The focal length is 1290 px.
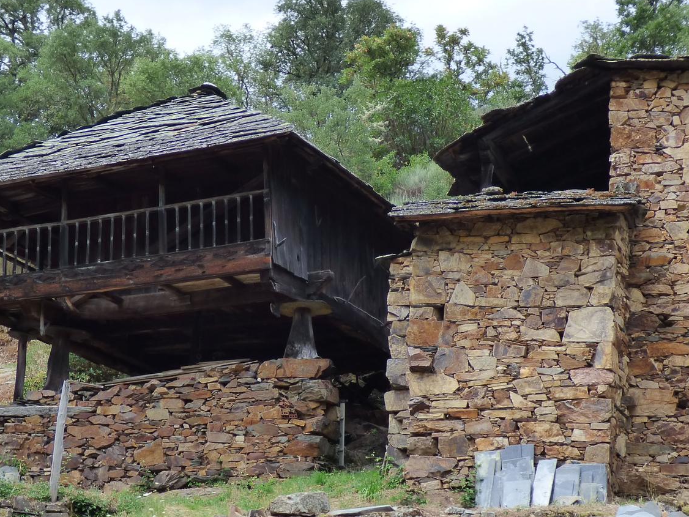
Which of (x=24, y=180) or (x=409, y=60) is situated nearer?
(x=24, y=180)

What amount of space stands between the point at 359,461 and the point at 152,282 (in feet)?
12.8

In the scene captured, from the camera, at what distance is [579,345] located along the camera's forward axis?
14525 millimetres

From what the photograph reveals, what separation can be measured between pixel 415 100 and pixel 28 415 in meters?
14.6

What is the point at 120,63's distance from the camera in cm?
3588

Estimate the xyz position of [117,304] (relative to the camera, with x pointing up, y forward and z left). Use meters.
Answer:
(-0.69, 19.47, 3.43)

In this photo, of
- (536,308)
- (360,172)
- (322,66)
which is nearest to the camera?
(536,308)

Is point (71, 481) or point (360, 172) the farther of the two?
point (360, 172)

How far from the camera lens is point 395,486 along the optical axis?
1491cm

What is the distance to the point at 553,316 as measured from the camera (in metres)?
14.7

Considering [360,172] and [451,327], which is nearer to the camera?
[451,327]

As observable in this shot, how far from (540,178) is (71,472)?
795 centimetres

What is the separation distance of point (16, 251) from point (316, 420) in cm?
645

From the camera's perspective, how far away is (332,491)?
15595mm

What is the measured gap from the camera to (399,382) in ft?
50.3

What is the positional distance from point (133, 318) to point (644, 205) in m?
8.34

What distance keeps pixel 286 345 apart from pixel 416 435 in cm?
484

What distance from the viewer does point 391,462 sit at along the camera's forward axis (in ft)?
50.6

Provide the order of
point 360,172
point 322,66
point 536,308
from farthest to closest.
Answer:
point 322,66
point 360,172
point 536,308

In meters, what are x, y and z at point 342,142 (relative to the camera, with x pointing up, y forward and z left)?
(2.69, 30.07, 0.05)

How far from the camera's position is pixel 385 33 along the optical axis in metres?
34.1

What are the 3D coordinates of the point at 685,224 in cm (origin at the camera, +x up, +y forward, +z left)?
(41, 1563, -414)

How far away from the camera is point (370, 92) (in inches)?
1278
